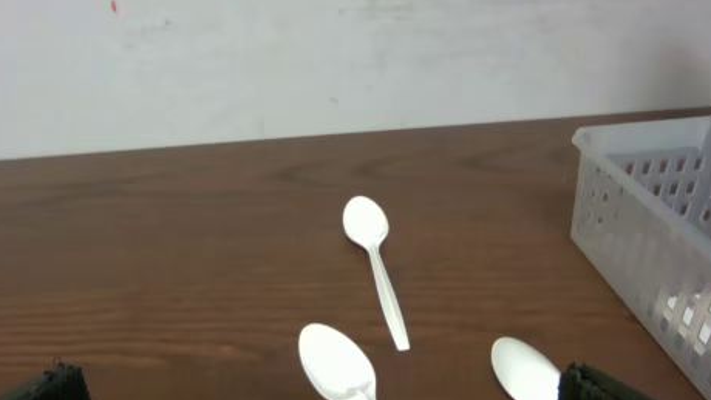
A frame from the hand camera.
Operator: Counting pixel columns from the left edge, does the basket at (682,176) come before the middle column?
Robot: No.
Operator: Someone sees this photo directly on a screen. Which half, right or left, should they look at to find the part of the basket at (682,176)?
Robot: Right.
